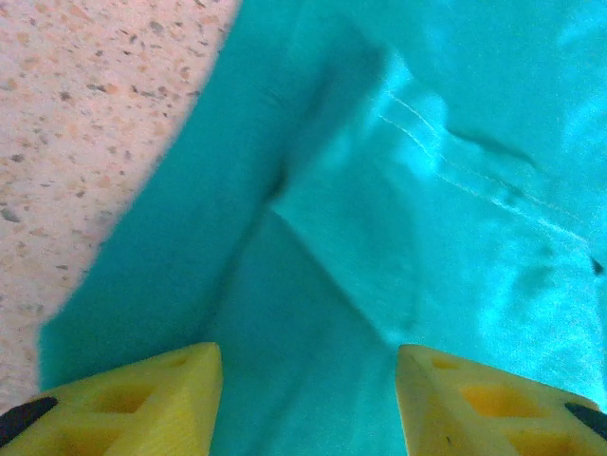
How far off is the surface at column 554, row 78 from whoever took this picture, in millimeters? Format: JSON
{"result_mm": 152}
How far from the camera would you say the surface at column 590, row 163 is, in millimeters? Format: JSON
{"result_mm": 159}
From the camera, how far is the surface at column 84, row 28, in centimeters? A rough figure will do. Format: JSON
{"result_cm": 9}
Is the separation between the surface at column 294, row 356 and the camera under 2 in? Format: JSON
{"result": false}
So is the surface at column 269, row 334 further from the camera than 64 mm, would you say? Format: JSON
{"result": true}
